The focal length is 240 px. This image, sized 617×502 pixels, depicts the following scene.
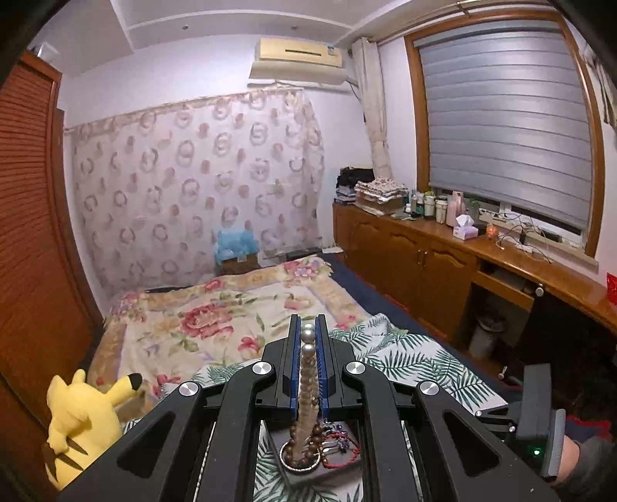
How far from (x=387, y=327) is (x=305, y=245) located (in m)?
1.502

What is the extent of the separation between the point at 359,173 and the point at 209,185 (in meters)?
1.324

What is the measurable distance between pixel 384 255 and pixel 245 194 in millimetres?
1269

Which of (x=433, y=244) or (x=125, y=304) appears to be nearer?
(x=125, y=304)

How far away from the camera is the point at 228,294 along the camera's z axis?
4.128 feet

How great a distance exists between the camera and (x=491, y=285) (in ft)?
3.184

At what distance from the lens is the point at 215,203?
1860mm

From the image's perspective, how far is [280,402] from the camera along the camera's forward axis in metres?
0.068

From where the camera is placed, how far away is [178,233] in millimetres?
1790

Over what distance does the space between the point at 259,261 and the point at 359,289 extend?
104.8 cm

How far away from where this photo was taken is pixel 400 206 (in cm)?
175.5

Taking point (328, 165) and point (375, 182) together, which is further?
point (328, 165)

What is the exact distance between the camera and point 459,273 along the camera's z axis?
1.167 meters

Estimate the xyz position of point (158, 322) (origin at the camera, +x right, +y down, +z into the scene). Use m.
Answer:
(-0.763, 0.303, 1.012)

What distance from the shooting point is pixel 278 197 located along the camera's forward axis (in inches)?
80.77

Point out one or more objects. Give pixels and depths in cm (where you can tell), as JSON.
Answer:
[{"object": "bed", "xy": [231, 309], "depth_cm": 113.3}, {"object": "black box", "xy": [309, 477]}, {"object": "yellow plush toy", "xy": [81, 421]}, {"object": "pearl necklace", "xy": [307, 371]}]

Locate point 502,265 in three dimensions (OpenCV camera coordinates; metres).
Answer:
(0.977, 0.015, 0.896)

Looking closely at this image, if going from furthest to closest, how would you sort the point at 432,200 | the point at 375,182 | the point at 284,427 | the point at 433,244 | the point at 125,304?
the point at 375,182, the point at 432,200, the point at 433,244, the point at 125,304, the point at 284,427
